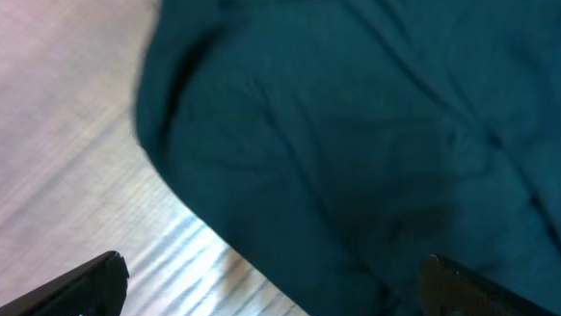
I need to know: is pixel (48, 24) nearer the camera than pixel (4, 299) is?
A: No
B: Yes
A
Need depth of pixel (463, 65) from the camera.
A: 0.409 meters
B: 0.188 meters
B
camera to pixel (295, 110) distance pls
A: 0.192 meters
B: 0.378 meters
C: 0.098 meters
A
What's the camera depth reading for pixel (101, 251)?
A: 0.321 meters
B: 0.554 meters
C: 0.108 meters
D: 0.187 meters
D
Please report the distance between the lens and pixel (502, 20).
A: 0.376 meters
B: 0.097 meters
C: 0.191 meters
C
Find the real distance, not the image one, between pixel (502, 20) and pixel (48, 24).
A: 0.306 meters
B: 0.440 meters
A
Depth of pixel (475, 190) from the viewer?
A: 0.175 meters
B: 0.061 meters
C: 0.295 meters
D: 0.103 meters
A
